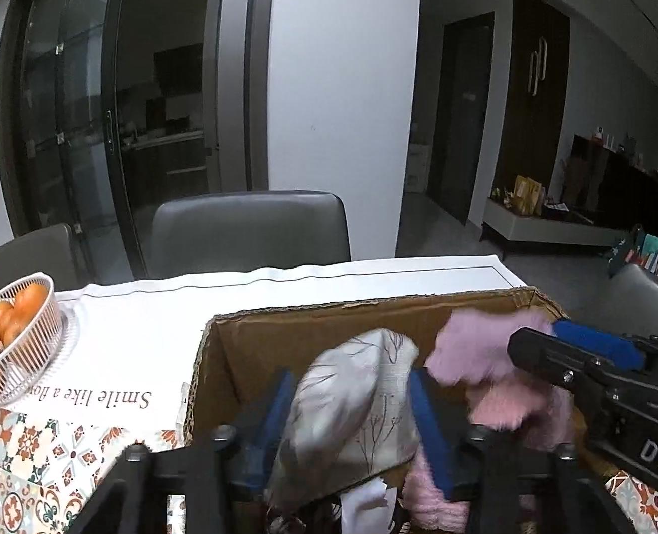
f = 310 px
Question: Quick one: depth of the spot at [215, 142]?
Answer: 131.8 cm

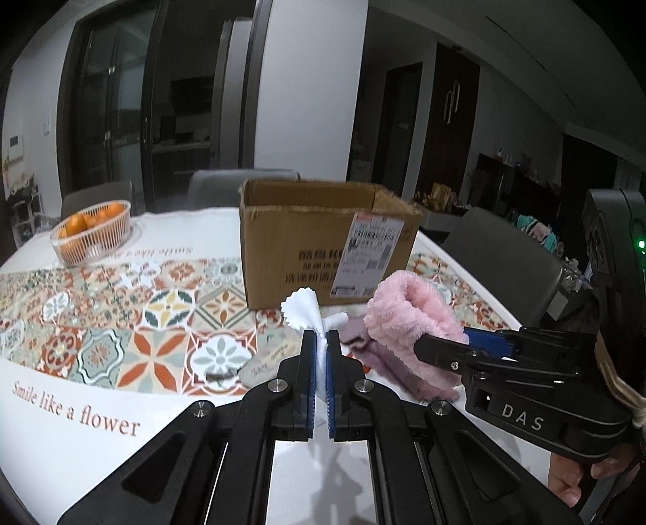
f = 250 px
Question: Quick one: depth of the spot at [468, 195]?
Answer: 246.7 cm

